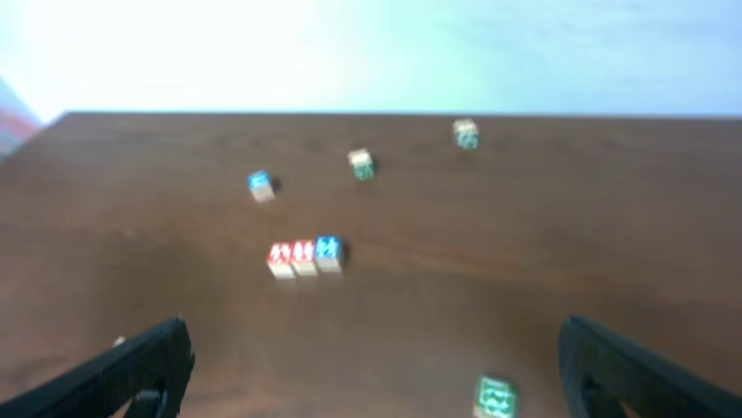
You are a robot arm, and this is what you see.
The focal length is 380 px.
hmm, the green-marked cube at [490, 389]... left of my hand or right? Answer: Right.
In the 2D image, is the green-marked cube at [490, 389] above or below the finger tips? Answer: Below.
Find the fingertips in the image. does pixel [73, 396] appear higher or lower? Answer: Lower.
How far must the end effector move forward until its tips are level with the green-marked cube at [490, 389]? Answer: 17.2 cm.
